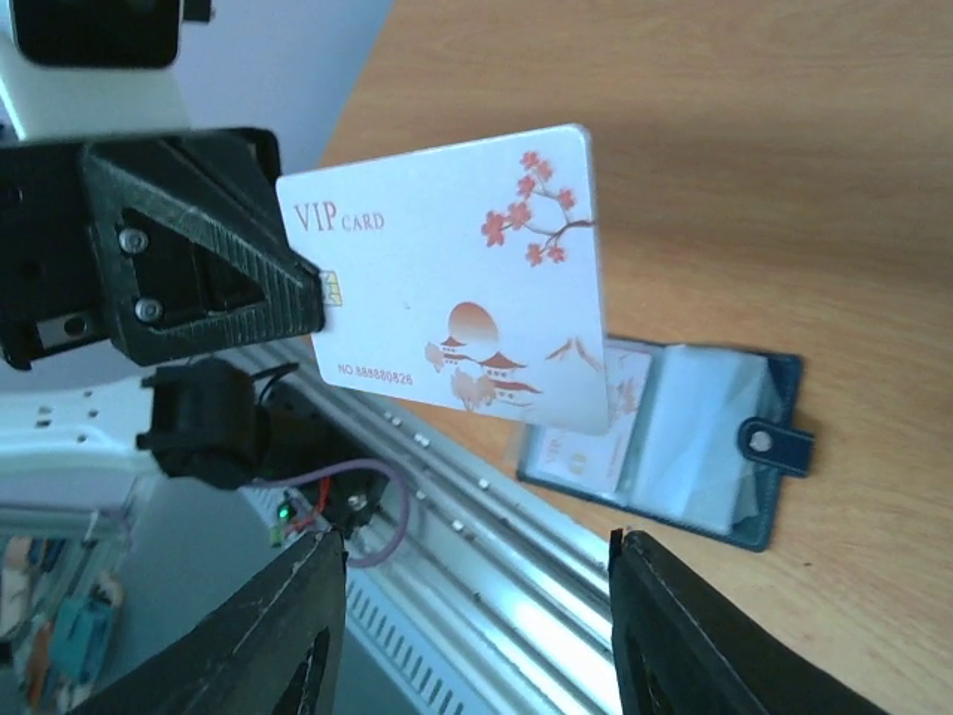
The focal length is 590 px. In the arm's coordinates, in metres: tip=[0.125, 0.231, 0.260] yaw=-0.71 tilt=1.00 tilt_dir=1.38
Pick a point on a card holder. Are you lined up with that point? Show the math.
Card holder: pixel (709, 450)
Where the gripper would land, going straight down: (797, 574)
Offset right in the picture ~ -0.029 m
Offset up in the picture ~ 0.061 m
Picture right, in the arm's axes = (cos(yaw), sin(yaw)) = (cos(-0.71), sin(-0.71)) = (0.758, -0.652)
Picture up, in the arm's axes = (-sin(yaw), cos(yaw)) = (0.652, 0.758)
Move = offset right * picture right + offset up * picture up = -0.029 * (0.758, -0.652) + 0.061 * (0.652, 0.758) = (0.018, 0.065) m
New position = tip + move = (0.125, 0.231) + (0.018, 0.065) = (0.143, 0.296) m
Distance to move = sqrt(0.018**2 + 0.065**2) = 0.067 m
Lined up (within 0.02 m)? 0.067 >= 0.02, so no
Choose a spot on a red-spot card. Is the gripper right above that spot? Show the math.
Red-spot card: pixel (454, 253)
Where the gripper would land, going straight down: (797, 574)
Offset right in the picture ~ 0.000 m
Offset up in the picture ~ 0.054 m
Picture right, in the arm's axes = (cos(yaw), sin(yaw)) = (cos(-0.71), sin(-0.71)) = (0.758, -0.652)
Picture up, in the arm's axes = (-sin(yaw), cos(yaw)) = (0.652, 0.758)
Move = offset right * picture right + offset up * picture up = 0.000 * (0.758, -0.652) + 0.054 * (0.652, 0.758) = (0.035, 0.041) m
New position = tip + move = (0.125, 0.231) + (0.035, 0.041) = (0.160, 0.272) m
Distance to move = sqrt(0.035**2 + 0.041**2) = 0.054 m
Lined up (within 0.02 m)? 0.054 >= 0.02, so no
